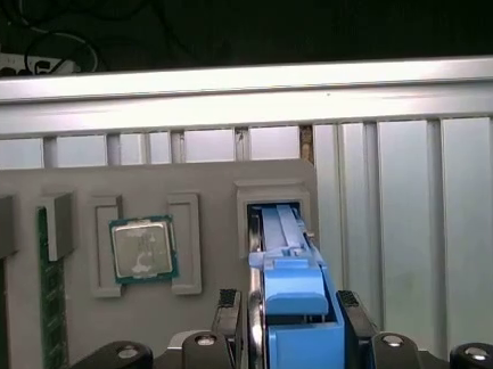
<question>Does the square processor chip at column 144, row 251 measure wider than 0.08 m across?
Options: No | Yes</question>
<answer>No</answer>
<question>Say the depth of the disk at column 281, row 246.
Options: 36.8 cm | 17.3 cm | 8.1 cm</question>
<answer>17.3 cm</answer>
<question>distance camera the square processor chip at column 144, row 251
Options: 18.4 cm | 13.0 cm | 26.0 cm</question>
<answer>26.0 cm</answer>
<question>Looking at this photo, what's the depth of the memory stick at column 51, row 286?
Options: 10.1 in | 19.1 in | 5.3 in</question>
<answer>10.1 in</answer>
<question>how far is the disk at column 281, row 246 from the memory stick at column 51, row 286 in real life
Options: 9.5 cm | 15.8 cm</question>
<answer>15.8 cm</answer>
